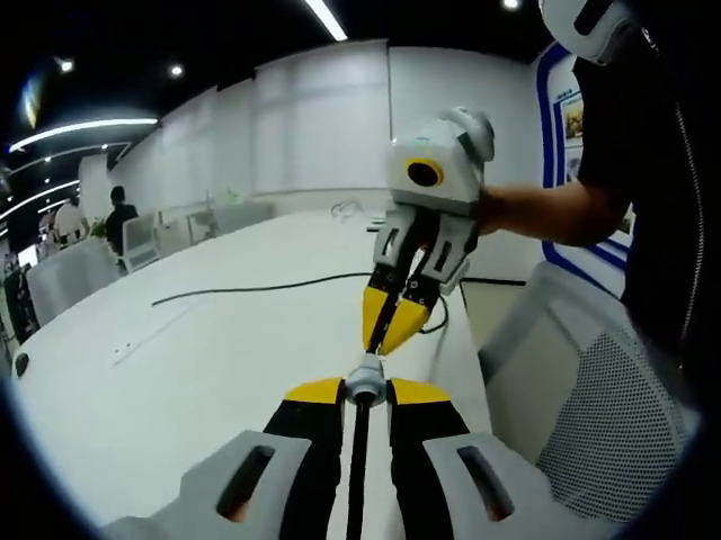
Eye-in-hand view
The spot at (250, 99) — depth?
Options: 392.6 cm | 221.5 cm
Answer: 221.5 cm
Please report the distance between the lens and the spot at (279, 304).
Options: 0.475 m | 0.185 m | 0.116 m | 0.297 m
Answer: 0.475 m
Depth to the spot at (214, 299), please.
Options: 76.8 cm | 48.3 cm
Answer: 48.3 cm
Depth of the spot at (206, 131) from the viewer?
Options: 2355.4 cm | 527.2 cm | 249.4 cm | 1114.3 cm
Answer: 249.4 cm
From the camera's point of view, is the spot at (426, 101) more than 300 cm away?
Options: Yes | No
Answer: No
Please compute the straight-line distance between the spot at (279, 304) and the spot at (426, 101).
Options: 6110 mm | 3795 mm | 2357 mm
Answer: 2357 mm
